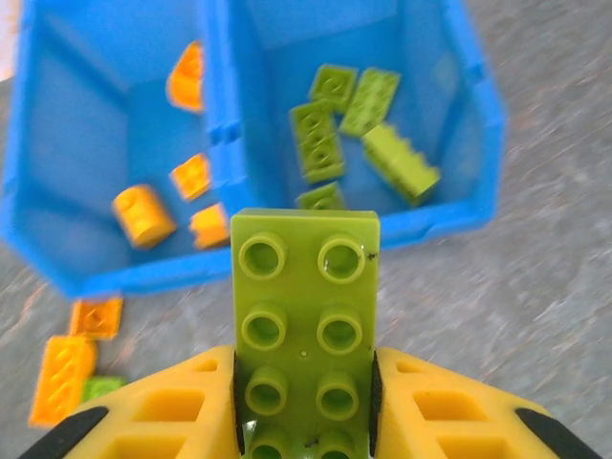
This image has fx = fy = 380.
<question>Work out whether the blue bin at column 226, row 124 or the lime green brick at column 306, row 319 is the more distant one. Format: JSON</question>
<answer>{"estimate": "blue bin"}</answer>
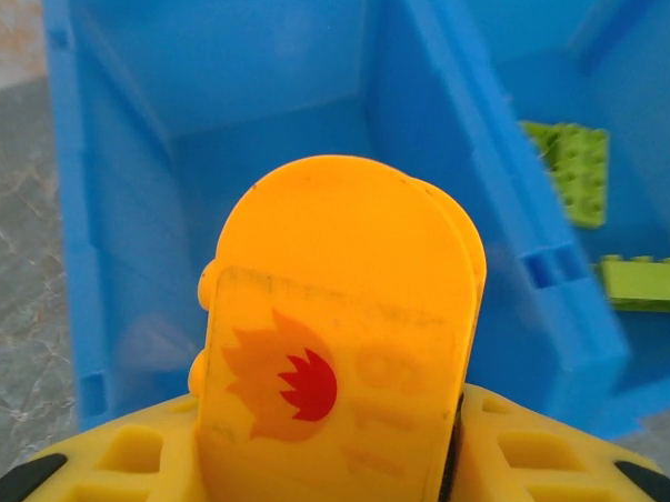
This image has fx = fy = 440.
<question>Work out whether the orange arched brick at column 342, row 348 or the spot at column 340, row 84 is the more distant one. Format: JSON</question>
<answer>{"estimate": "spot at column 340, row 84"}</answer>
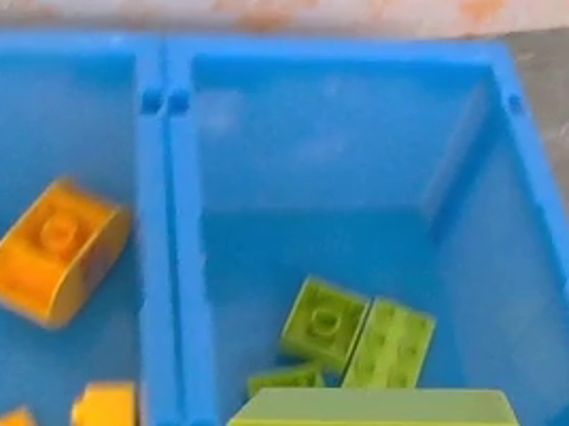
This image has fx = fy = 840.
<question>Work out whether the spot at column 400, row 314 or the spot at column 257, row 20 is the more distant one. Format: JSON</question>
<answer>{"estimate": "spot at column 257, row 20"}</answer>
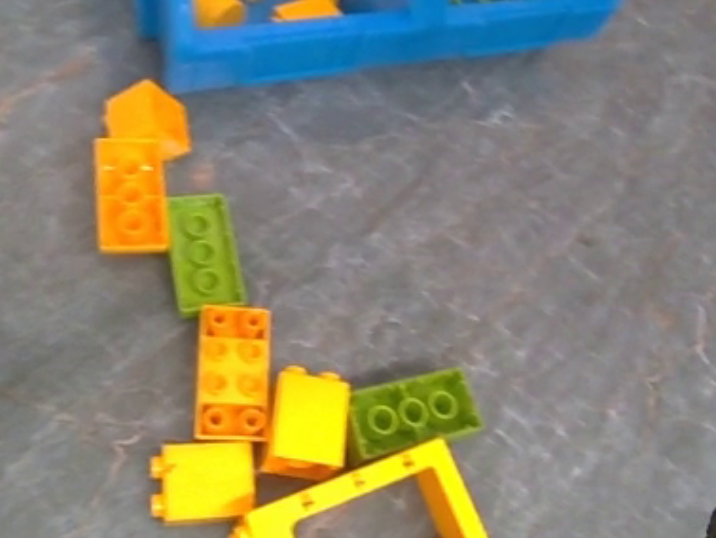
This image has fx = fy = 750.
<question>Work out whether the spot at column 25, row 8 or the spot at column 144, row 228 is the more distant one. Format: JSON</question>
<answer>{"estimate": "spot at column 25, row 8"}</answer>
